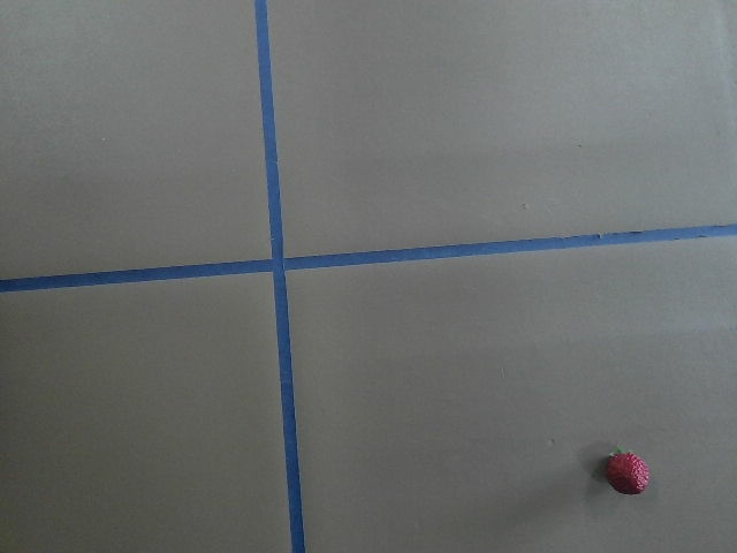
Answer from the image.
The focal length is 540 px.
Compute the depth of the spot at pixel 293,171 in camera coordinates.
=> That's 17.4 inches.
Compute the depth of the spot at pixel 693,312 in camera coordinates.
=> About 17.5 inches from the camera.
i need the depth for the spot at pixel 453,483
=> 16.6 inches from the camera.
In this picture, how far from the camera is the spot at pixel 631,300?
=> It's 17.5 inches away.
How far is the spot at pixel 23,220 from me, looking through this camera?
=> It's about 16.8 inches away.
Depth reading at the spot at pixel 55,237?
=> Its depth is about 16.8 inches.
